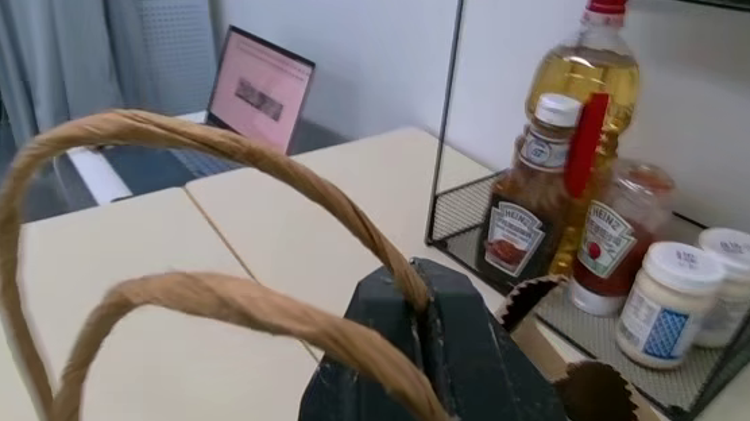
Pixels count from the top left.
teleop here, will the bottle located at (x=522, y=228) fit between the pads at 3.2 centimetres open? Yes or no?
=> No
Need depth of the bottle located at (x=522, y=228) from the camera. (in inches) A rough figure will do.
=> About 19 inches
